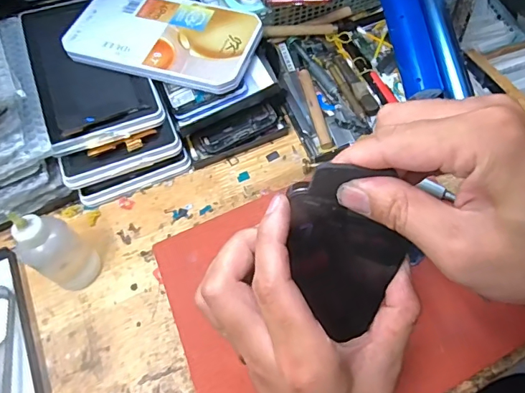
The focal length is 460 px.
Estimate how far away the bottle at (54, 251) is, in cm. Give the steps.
Edges: (7, 214), (99, 273)
Real size ≈ 8.1 cm
Size in pixels = √((99 − 7)² + (273 − 214)²) = 109 px
Distance from the camera = focal length × real size ÷ size in pixels = 460 × 8.1 ÷ 109 = 34.2 cm
